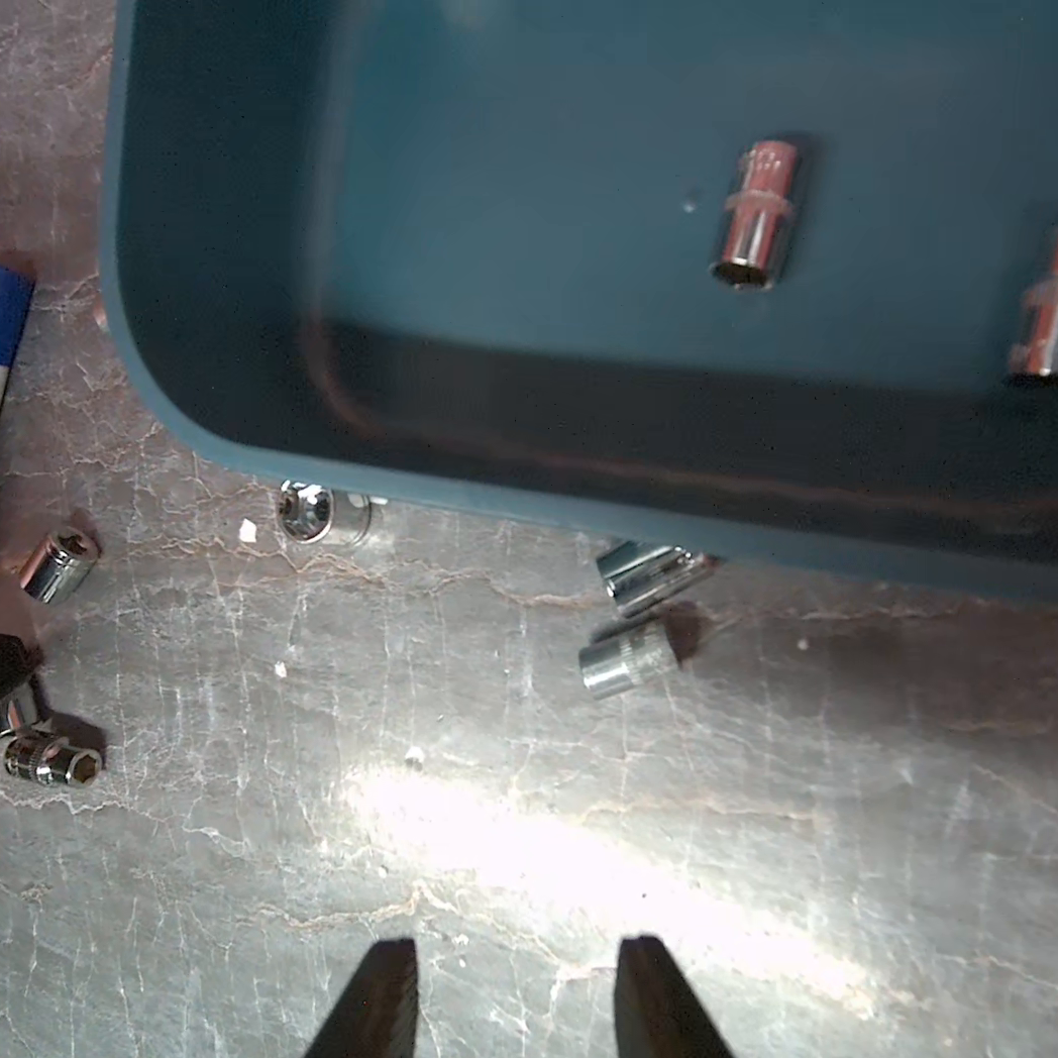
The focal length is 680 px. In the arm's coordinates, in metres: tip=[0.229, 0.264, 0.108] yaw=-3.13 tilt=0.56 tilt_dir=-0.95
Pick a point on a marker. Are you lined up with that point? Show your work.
Marker: pixel (3, 292)
Going straight down, the gripper lands at: (628, 788)
Offset right in the picture ≈ -0.218 m
Offset up in the picture ≈ 0.147 m
Picture right, in the arm's axes = (cos(yaw), sin(yaw)) = (cos(-3.13), sin(-3.13)) = (-1.000, -0.012)
Picture up, in the arm's axes = (-sin(yaw), cos(yaw)) = (0.012, -1.000)
Move = offset right × picture right + offset up × picture up = -0.218 × (-1.000, -0.012) + 0.147 × (0.012, -1.000) = (0.220, -0.144) m
Goal = tip + move = (0.229, 0.264) + (0.220, -0.144) = (0.449, 0.120) m
Length of the move = √(0.220² + (-0.144)²) = 0.263 m
Lined up (within 0.02 m)? 0.263 ≥ 0.02, so no
